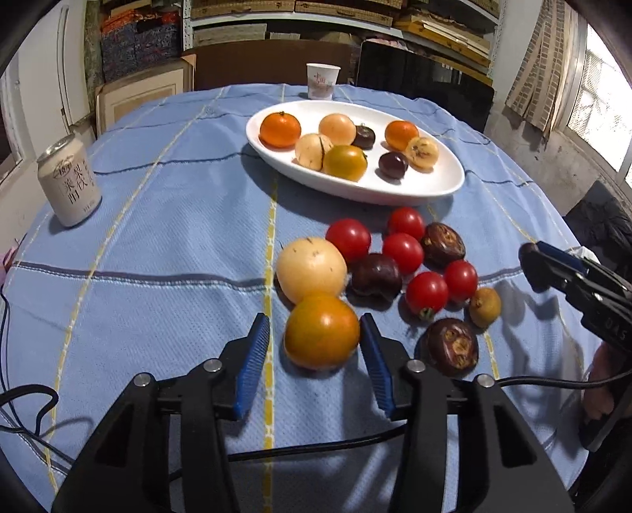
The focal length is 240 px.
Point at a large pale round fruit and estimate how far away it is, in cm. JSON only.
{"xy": [310, 266], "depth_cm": 13.2}
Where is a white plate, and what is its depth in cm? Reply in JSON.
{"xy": [418, 186], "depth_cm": 23.8}
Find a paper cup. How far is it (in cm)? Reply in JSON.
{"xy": [321, 75], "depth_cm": 39.7}
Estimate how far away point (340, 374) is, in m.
0.12
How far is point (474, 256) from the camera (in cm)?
19.3
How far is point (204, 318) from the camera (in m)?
0.14
